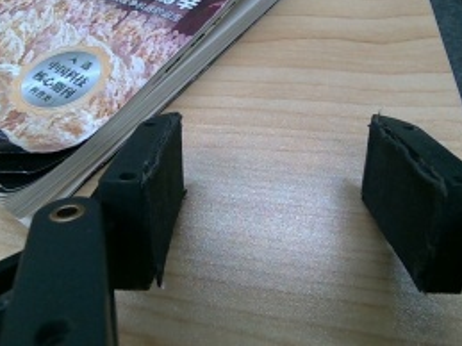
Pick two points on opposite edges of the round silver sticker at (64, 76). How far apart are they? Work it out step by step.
Real size ≈ 2.5 cm
Edges: (23, 98), (98, 60)
Size in pixels = √((98 - 23)² + (98 - 60)²) = 84 px
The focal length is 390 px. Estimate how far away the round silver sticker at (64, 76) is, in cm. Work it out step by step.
Distance = focal length · real size / size in pixels = 390 · 2.5 / 84 = 11.6 cm
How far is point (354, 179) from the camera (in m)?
0.115
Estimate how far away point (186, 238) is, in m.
0.104
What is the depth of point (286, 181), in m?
0.114
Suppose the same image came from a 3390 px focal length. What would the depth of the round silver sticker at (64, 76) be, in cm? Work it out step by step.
Distance = focal length · real size / size in pixels = 3390 · 2.5 / 84 = 100.9 cm
